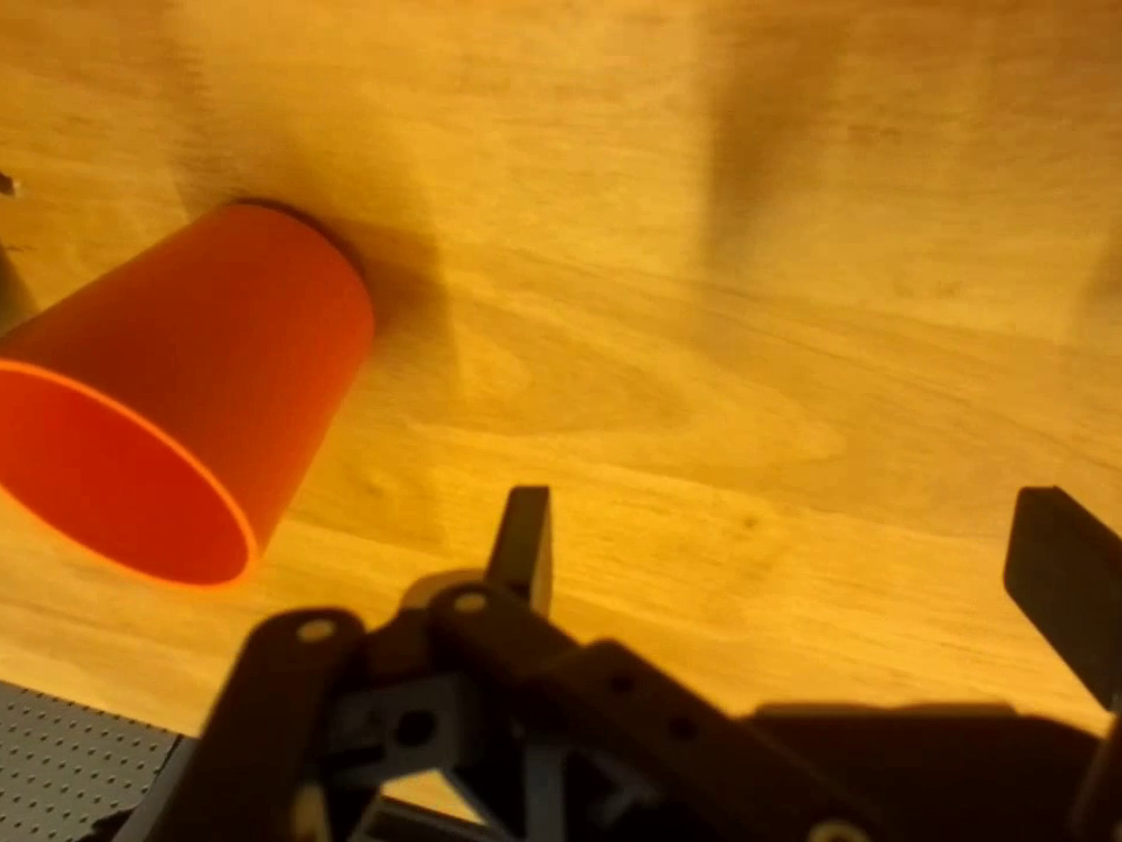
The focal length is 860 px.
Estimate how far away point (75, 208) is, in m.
0.264
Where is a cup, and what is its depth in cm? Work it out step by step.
Location: (215, 350)
Edges: (107, 273), (271, 537)
Apparent span = √((271 - 107)² + (537 - 273)²) = 311 px
Real span ≈ 7.6 cm
Depth = focal length × real span / apparent span = 860 × 7.6 / 311 = 21.0 cm
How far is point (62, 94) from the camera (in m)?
0.234
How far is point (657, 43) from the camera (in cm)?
18.4
